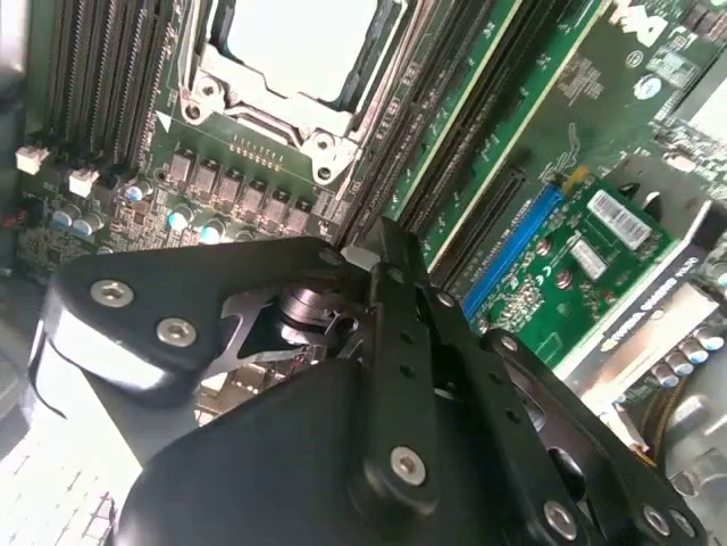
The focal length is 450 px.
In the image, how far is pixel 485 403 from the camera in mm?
87

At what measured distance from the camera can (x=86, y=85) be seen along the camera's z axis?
0.17m

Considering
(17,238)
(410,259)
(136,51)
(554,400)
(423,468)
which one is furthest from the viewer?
(17,238)

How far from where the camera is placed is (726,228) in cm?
11.9

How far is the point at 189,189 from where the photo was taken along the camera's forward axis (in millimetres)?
191

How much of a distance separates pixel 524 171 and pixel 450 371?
0.357 feet

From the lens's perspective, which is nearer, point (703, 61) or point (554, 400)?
point (554, 400)

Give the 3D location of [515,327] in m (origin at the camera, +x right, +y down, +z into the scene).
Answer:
(0.057, 0.022, 0.169)

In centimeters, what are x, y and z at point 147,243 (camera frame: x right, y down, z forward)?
(-9.9, -1.2, 20.7)

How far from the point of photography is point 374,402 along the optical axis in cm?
7.5

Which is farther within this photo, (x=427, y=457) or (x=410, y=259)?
(x=410, y=259)

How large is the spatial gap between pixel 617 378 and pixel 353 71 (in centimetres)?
18.4

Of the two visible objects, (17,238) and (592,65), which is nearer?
(592,65)

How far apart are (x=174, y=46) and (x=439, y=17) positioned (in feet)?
0.32

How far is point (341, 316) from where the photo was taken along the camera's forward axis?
117 mm

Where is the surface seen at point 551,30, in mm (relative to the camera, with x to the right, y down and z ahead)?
(63, -80, 148)

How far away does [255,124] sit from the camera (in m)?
0.17

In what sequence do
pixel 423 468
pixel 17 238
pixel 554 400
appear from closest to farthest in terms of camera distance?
pixel 423 468, pixel 554 400, pixel 17 238

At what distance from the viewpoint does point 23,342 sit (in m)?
0.18

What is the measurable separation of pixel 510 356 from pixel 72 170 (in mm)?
176

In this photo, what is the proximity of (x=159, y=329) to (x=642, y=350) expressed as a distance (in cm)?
21.3

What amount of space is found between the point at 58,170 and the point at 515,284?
18.7 cm

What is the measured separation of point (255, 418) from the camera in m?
0.07
